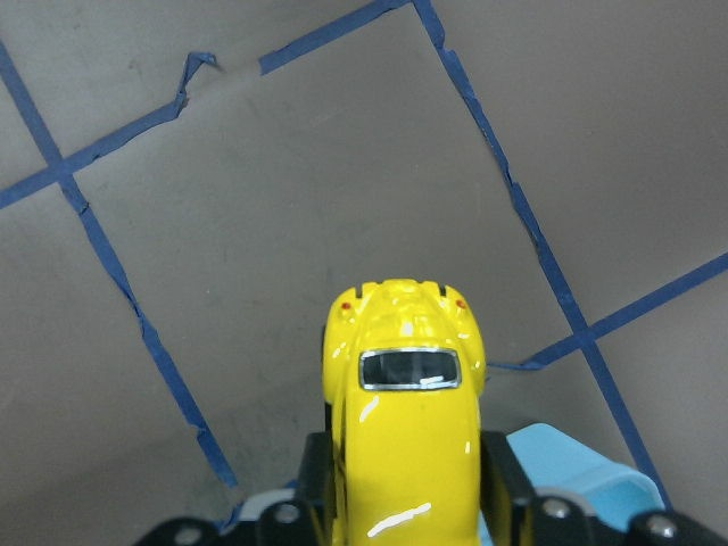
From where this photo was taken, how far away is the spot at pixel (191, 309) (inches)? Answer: 12.7
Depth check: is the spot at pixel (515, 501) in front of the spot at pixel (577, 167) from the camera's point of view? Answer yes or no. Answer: Yes.
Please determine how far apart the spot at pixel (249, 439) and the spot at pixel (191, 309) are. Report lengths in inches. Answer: 3.5
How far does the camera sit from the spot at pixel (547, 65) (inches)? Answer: 12.6
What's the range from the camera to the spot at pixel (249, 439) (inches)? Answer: 12.8
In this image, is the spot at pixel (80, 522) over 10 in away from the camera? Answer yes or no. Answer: Yes.
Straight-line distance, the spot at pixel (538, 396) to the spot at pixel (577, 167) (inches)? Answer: 5.7
